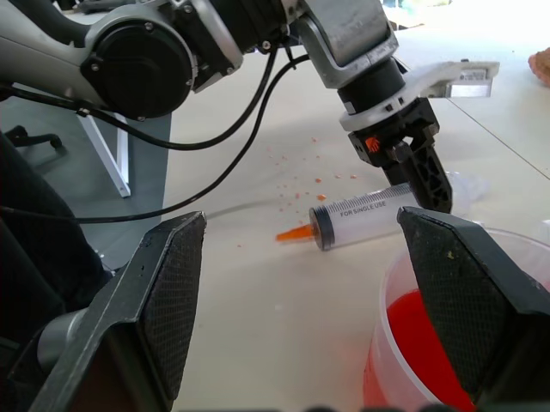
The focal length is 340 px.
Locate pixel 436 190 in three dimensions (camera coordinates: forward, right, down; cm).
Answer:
(26.0, 12.8, -1.3)

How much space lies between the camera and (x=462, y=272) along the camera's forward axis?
70 mm

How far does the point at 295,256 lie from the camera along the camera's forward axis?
28.1 centimetres

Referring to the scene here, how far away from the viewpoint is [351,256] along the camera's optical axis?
10.77 inches

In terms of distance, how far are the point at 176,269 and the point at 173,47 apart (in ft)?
0.59

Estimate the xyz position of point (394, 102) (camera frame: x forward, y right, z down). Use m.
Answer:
(0.225, 0.083, -0.069)

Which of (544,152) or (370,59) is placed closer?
(370,59)

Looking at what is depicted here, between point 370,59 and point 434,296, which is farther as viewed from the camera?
point 370,59

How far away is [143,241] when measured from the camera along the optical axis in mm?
75

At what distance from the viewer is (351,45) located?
21.2 centimetres

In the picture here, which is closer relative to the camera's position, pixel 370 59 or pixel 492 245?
pixel 492 245

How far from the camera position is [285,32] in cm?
22.5

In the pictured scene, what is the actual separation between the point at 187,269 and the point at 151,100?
179 millimetres

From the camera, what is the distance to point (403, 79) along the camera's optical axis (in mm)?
233

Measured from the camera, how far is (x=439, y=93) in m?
0.24

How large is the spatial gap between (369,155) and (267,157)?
6.09 inches

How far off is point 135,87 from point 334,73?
131 mm

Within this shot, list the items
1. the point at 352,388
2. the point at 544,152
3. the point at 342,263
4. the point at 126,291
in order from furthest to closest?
the point at 544,152, the point at 342,263, the point at 352,388, the point at 126,291

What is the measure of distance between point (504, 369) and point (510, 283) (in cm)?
1.6

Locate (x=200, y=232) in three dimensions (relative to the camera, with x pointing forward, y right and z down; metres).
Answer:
(0.097, -0.020, 0.007)

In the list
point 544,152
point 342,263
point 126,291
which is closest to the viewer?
point 126,291

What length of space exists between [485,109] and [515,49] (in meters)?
0.22

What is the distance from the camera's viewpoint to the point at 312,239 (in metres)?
0.29
